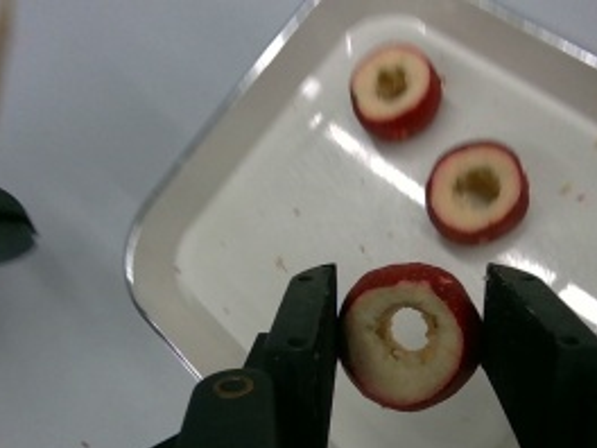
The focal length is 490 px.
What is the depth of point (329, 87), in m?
0.183
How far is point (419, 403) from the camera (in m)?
0.082
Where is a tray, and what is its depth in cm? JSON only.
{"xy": [288, 195], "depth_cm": 17.9}
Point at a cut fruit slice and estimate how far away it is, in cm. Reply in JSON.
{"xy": [408, 376], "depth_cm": 8.2}
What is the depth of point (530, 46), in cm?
15.0
